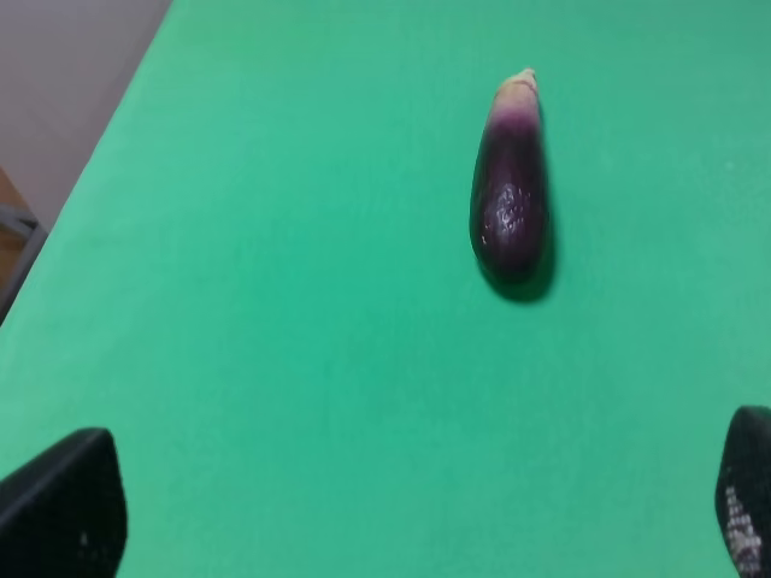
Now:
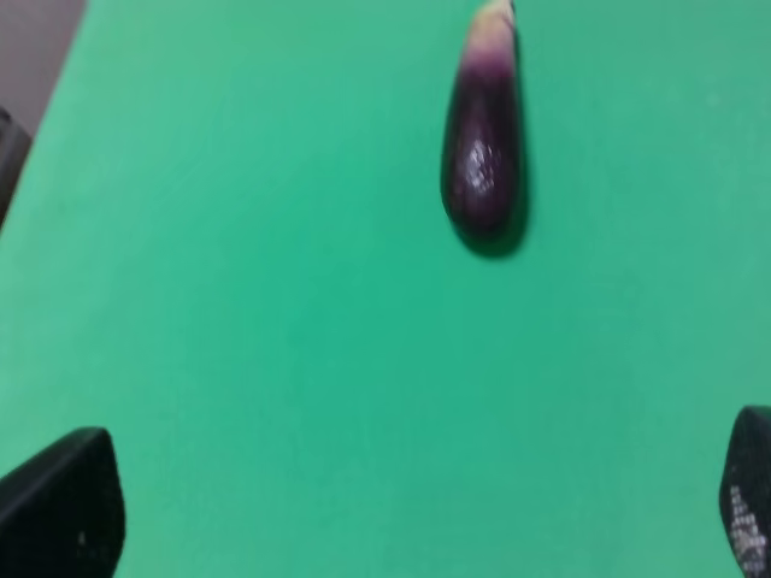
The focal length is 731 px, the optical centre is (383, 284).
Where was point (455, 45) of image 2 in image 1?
[482, 113]
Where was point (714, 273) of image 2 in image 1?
[748, 323]
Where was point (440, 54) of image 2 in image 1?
[467, 120]
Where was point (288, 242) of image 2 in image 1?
[315, 281]
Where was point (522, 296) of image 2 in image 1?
[552, 339]
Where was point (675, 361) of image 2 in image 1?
[714, 408]
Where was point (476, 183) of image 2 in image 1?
[507, 220]
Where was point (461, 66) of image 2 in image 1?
[490, 123]
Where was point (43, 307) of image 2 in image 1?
[63, 335]
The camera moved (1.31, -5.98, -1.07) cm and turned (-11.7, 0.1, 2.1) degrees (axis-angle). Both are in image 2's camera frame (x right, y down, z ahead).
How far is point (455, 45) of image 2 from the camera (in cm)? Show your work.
Match in image 1: (482, 113)
Lens distortion: small
Corrected for the turn = (482, 113) rotated by (11.7, -0.1, -2.1) degrees = (478, -59)
Disparity in y = -59 - 45 = -104 px
Pixels from centre = -59 - 284 = -343 px
Depth = (focal length * move down - pixels from centre * move ahead) / disparity = (731 * (-5.98) - (-343) * (-1.07)) / (-104) = (-4371.38 - 367.01) / (-104) = -4738.39 / (-104) = 45.6 cm
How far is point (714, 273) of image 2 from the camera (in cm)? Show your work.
Match in image 1: (748, 323)
Lens distortion: small
Corrected for the turn = (748, 323) rotated by (11.7, -0.1, -2.1) degrees = (749, 159)
Disparity in y = 159 - 273 = -114 px
Pixels from centre = 159 - 284 = -125 px
Depth = (focal length * move down - pixels from centre * move ahead) / disparity = (731 * (-5.98) - (-125) * (-1.07)) / (-114) = (-4371.38 - 133.75) / (-114) = -4505.13 / (-114) = 39.5 cm
